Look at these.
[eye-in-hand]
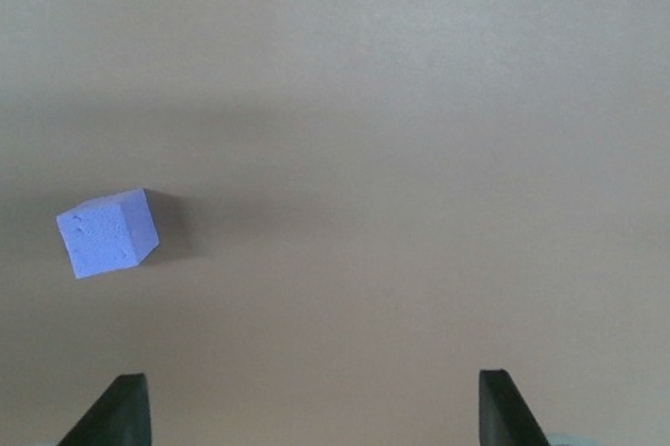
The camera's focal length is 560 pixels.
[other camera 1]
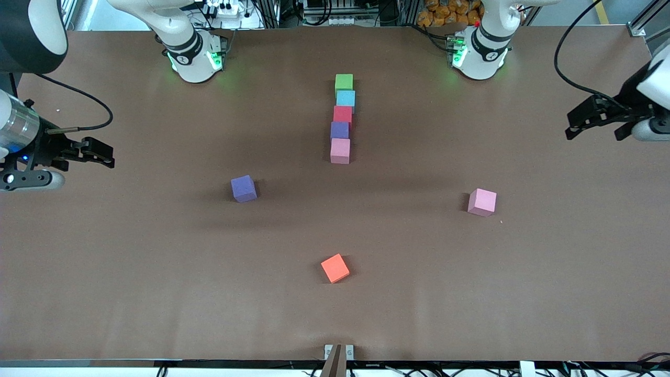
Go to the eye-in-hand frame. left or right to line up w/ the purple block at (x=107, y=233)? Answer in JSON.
{"value": "left"}
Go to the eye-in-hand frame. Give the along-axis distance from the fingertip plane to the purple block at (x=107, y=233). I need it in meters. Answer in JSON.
{"value_m": 0.331}
